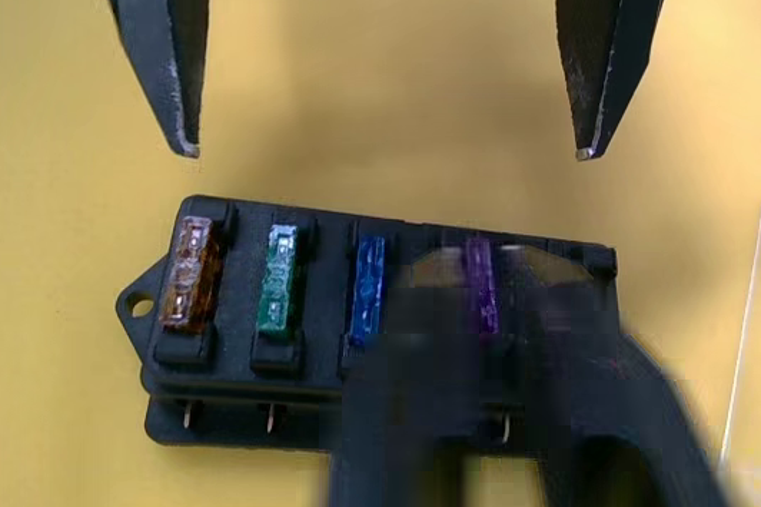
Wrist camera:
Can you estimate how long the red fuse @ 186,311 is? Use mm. 21 mm
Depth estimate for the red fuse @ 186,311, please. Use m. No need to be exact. 0.10 m
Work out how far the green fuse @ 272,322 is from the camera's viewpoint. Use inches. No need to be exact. 4 in
